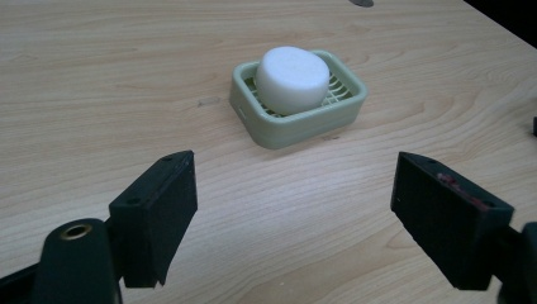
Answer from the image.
- Would you mind estimating how wide the round white soap bar @ (293, 72) is?
- 6.3cm.
- Please estimate how far the pale green soap dish @ (276, 131) lies from the round white soap bar @ (293, 72).
- 5.2cm.
